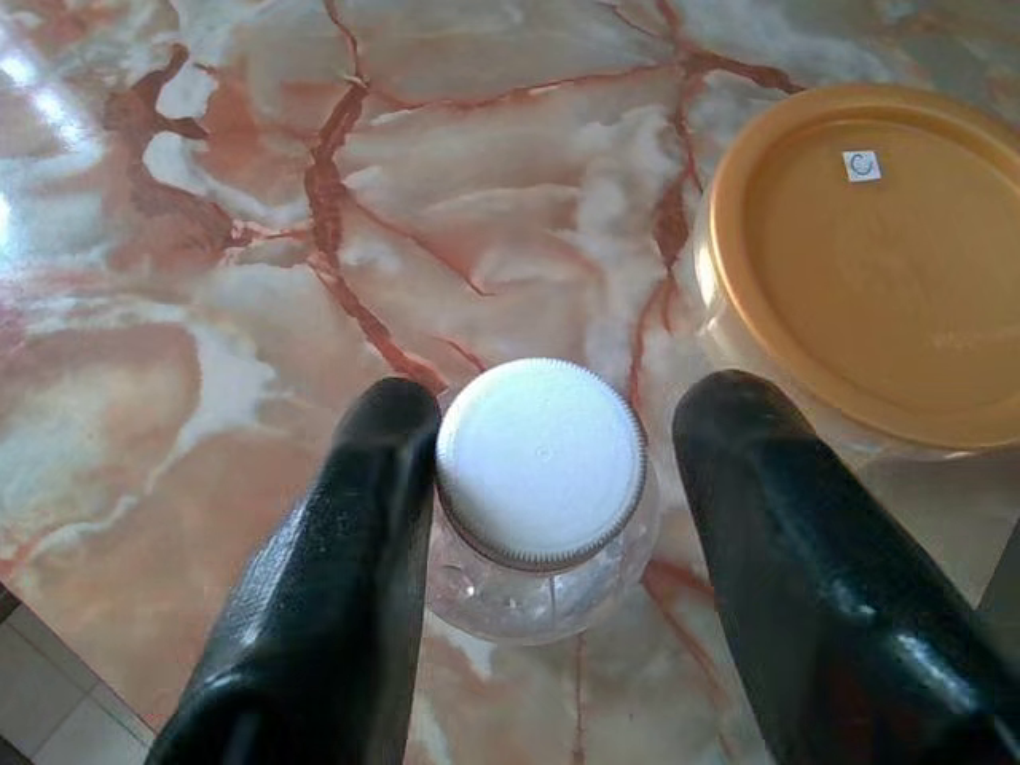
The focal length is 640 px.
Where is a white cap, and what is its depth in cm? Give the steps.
Pixel: (539, 447)
Opposite edges: (541, 359), (541, 569)
Size in pixels = 569 - 359 = 210 px
Real size: about 3.1 cm
Depth = focal length * real size / size in pixels = 640 * 3.1 / 210 = 9.4 cm
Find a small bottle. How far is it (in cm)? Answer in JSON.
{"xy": [547, 518], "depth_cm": 8.9}
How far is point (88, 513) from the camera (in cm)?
21.5
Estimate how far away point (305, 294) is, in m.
0.249
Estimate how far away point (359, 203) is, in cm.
26.5
